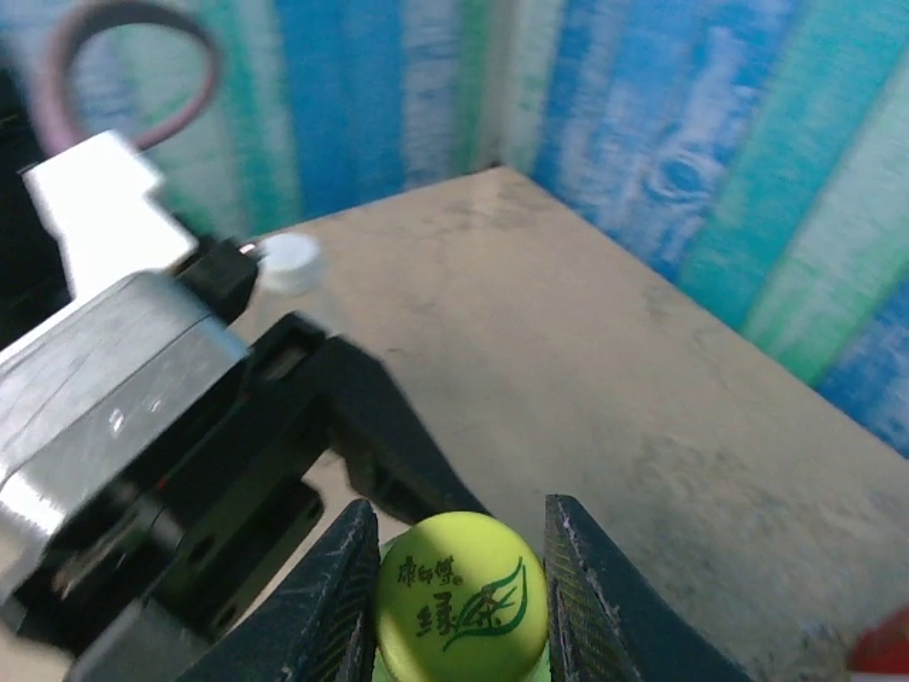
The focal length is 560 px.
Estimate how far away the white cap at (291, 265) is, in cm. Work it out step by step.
Actual span ≈ 3.9 cm
Edge pixels: (291, 233), (291, 294)
Span in pixels = 294 − 233 = 61 px
Distance from the camera = focal length × actual span / span in pixels = 560 × 3.9 / 61 = 35.8 cm
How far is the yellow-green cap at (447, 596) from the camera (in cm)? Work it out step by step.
Actual span ≈ 2.6 cm
Edge pixels: (377, 596), (546, 596)
Span in pixels = 546 − 377 = 169 px
Distance from the camera = focal length × actual span / span in pixels = 560 × 2.6 / 169 = 8.6 cm
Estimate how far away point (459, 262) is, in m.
0.669
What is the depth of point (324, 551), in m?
0.073
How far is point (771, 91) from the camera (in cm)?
51.8
